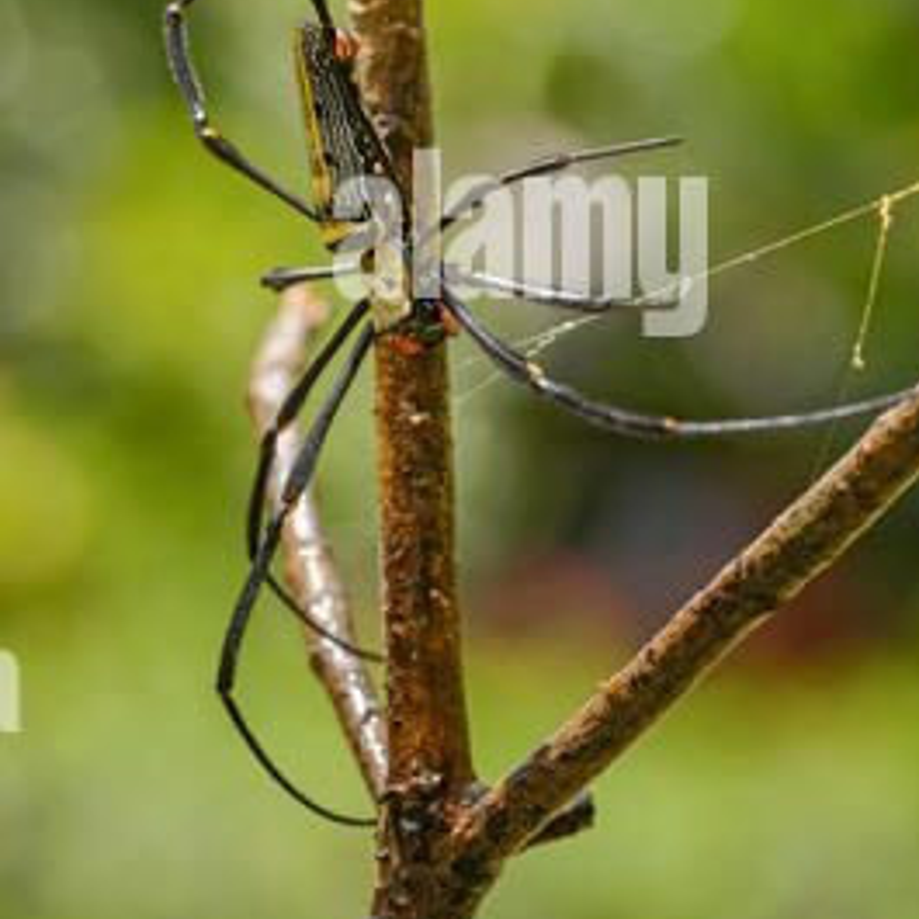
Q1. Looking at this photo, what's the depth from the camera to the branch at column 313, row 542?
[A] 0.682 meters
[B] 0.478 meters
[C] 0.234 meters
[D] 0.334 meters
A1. D

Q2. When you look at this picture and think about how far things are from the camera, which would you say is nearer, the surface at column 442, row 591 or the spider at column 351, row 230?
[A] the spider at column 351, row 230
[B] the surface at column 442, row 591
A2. B

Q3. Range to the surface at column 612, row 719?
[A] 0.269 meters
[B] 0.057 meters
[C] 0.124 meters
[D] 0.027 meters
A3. A

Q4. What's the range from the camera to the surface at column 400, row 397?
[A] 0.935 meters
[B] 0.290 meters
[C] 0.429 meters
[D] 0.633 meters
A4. B

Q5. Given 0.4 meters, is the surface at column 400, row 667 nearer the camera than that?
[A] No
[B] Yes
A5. B

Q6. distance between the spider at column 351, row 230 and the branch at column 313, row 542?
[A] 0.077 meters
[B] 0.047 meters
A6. B

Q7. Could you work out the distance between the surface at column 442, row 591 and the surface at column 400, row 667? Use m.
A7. 0.010 meters

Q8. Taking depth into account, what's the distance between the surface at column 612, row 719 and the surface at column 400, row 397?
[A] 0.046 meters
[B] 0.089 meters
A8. A

